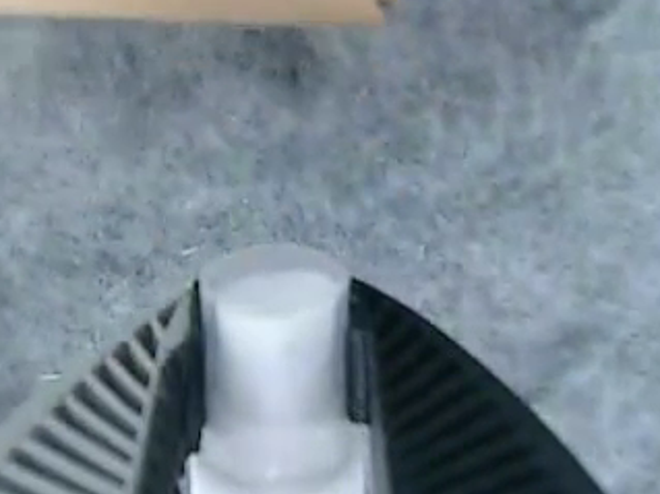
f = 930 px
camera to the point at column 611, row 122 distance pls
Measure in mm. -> 196 millimetres
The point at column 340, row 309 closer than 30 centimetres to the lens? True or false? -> true
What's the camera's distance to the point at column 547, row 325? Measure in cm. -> 20.1 centimetres
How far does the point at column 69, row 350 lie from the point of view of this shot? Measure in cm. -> 18.6 centimetres
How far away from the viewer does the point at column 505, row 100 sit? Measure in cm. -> 19.2 centimetres
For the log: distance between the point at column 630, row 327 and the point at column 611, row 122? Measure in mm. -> 45 millimetres
